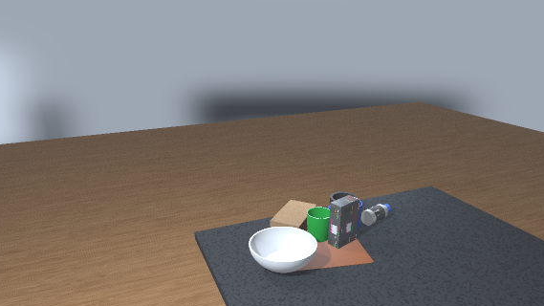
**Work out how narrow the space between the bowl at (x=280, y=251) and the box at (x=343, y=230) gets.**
3.2 in.

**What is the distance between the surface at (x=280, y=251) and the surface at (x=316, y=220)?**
5.4 in.

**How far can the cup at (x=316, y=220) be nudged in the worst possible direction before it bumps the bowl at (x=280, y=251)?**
2.1 in.

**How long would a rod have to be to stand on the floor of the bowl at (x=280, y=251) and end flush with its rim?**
2.2 in.

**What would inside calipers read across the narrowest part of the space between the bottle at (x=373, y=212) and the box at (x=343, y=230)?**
4.0 in.

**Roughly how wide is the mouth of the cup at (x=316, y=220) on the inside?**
2.8 in.

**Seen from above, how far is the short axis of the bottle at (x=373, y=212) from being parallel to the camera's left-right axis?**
50°.

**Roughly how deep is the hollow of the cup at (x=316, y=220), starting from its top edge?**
3.1 in.

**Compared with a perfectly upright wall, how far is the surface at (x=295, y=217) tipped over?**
90°.

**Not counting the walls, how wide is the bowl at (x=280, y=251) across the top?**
6.7 in.

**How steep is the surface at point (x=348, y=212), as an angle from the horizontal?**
90°.

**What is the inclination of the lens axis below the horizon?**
18°.

